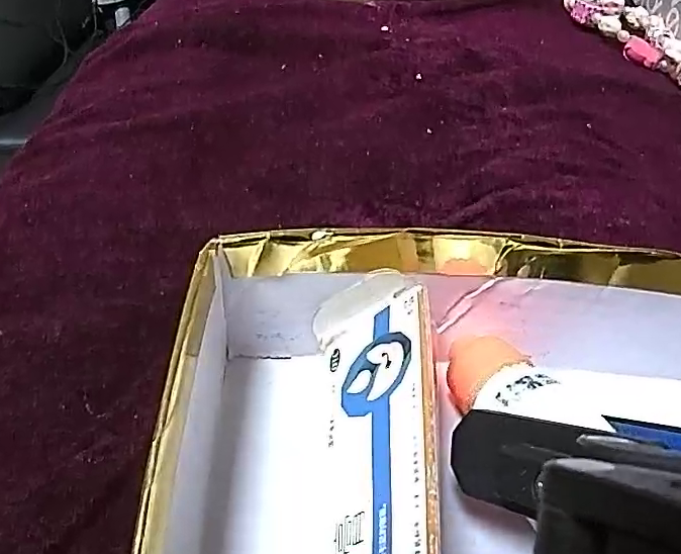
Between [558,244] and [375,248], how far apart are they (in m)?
0.045

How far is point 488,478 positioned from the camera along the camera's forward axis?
11.4cm

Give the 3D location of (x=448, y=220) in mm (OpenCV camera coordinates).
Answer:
(36, -20, 207)

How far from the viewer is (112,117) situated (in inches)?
9.26

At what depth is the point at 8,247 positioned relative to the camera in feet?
0.606

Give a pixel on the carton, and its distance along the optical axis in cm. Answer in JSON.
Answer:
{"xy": [381, 542], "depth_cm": 9.1}

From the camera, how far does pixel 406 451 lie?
101mm

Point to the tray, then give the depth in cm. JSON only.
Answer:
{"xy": [164, 461], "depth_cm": 10.4}

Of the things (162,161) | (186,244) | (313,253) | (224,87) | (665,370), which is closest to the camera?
(313,253)

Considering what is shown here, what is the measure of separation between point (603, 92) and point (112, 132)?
22.7 centimetres

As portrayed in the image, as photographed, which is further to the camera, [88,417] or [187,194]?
[187,194]

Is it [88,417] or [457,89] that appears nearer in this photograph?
[88,417]

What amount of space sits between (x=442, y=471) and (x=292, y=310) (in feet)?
0.172

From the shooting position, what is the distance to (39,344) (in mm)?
159

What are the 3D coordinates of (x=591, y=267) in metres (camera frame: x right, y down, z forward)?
(0.062, -0.005, 0.147)

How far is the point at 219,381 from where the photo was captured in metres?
0.145

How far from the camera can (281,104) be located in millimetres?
248

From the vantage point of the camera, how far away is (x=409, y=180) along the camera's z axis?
0.728ft

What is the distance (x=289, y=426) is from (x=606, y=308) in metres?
0.087
